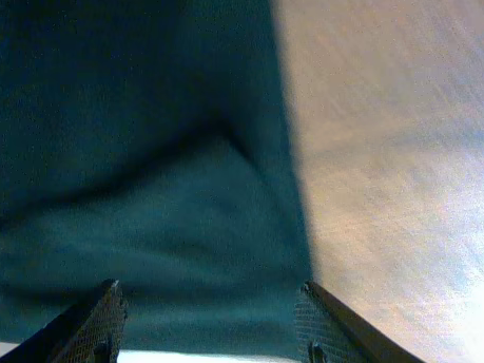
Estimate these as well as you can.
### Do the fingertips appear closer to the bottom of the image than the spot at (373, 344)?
nope

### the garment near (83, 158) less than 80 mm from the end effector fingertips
nope

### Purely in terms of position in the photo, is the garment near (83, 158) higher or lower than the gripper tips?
higher

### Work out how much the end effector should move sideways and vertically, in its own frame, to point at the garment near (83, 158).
left by 95 mm; down by 26 mm

